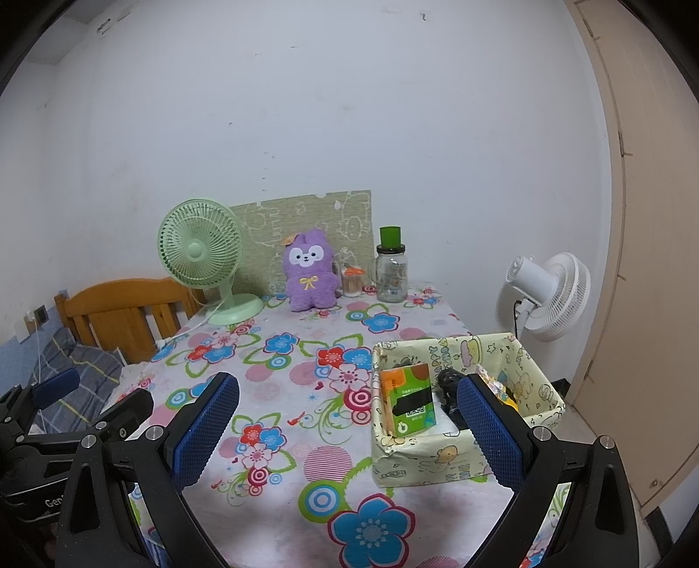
Prompt: Tell me the depth offset from the spot at (508, 355) to the spot at (510, 128).
(a) 31.2 cm
(b) 18.5 cm
Response: a

Prompt: Which object lies further away from the lens, the spot at (329, 480) or the spot at (386, 451)?
(a) the spot at (386, 451)
(b) the spot at (329, 480)
Response: b

Prompt: Where along the depth axis is the spot at (371, 319), counting from the camera?
(a) 31.0 cm
(b) 61.5 cm
Response: b

Prompt: What is the true 3D distance from the spot at (257, 142) to the spot at (386, 451)?
(a) 123.7 cm
(b) 78.3 cm
(c) 195.6 cm
(d) 309.2 cm
Response: b

Prompt: how far away is the spot at (174, 164) from the camera in this shot
(a) 64.1 cm
(b) 30.4 cm
Response: a

Prompt: What's the distance to the spot at (257, 142) from the camera position?
(a) 64.5 cm
(b) 44.1 cm
Response: a

Prompt: how far the spot at (508, 355) from the spot at (174, 164)
(a) 46.7 cm
(b) 97.2 cm
Response: b

